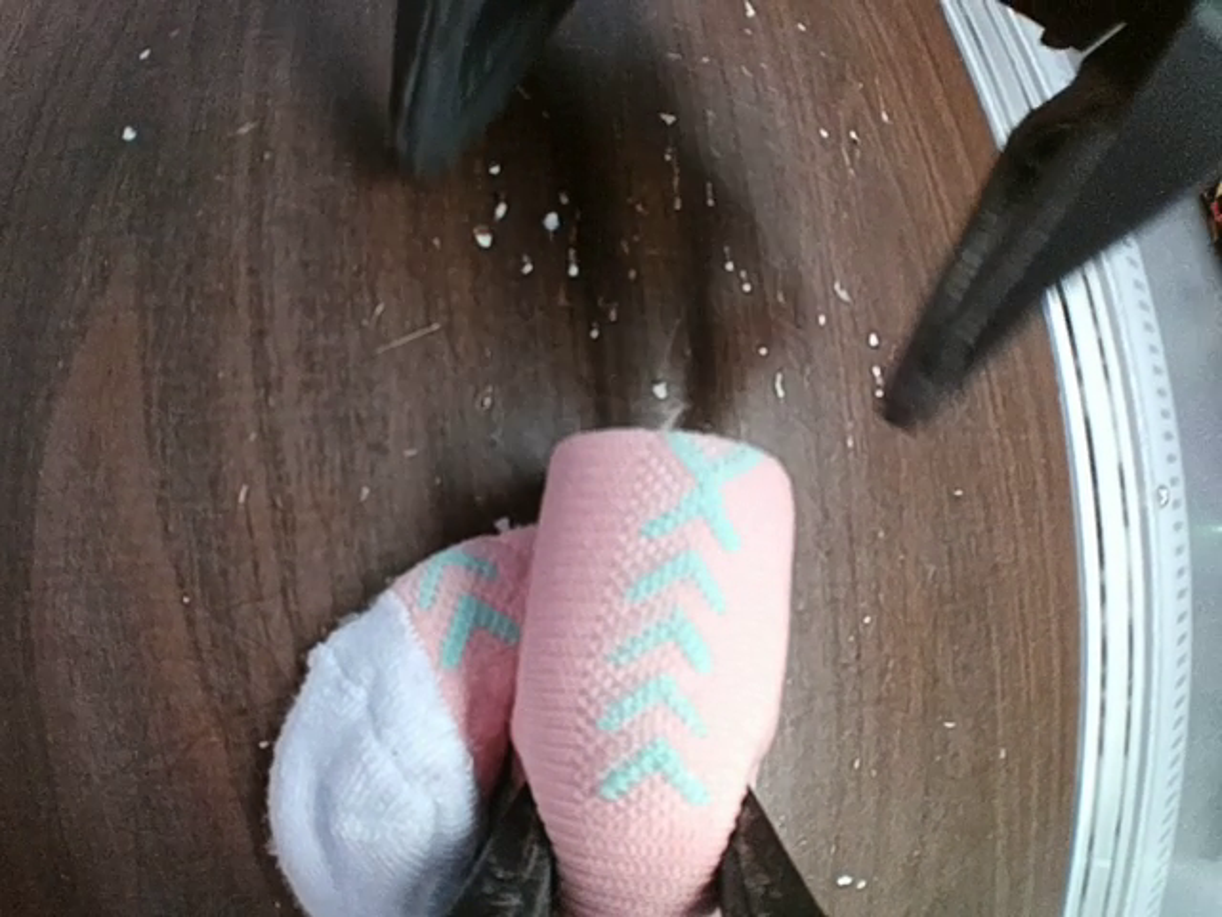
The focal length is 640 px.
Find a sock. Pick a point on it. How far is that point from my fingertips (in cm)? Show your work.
Where the fingertips would meet: pixel (634, 811), depth ≈ 9.3 cm
Sock: pixel (655, 635), depth ≈ 7.3 cm
Ahead = object depth - fingertip depth = 7.3 - 9.3 = -2.0 cm
Right of the fingertips ≈ 0.2 cm
Down from the fingertips ≈ -3.5 cm
Distance = √(ahead² + right² + down²) = √((-2.0)² + 0.2² + (-3.5)²) = 4.0 cm
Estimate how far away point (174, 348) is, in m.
0.09
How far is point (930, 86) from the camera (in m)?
0.19
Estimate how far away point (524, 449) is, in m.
0.11
